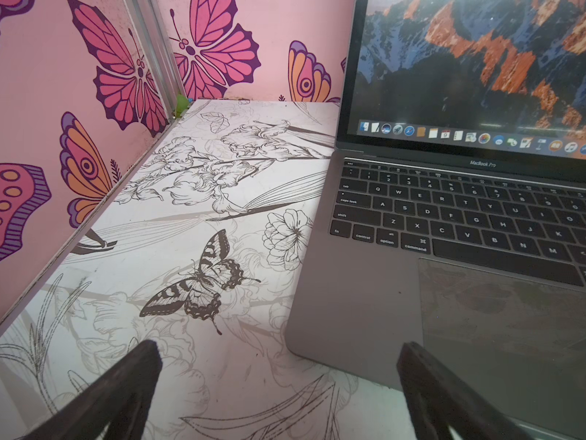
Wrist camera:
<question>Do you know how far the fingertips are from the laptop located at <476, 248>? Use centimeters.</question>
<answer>roughly 18.4 centimeters</answer>
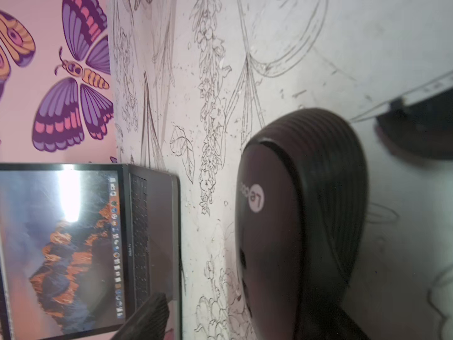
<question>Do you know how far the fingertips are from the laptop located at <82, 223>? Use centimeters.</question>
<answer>roughly 38.4 centimeters</answer>
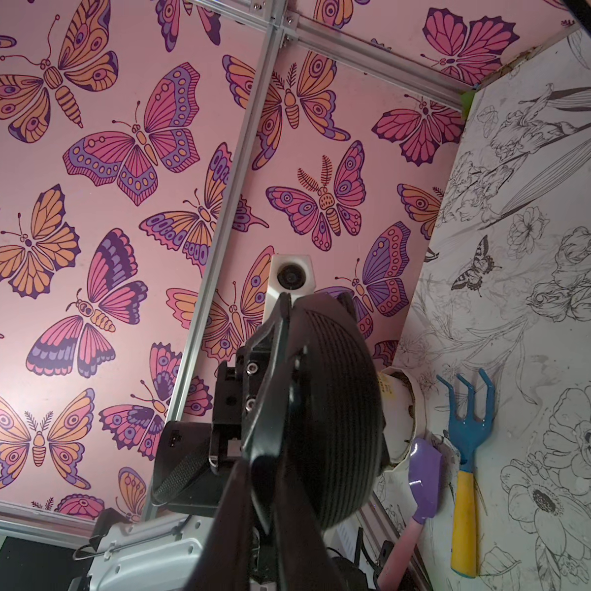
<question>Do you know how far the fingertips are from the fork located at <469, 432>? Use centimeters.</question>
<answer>roughly 44.2 centimeters</answer>
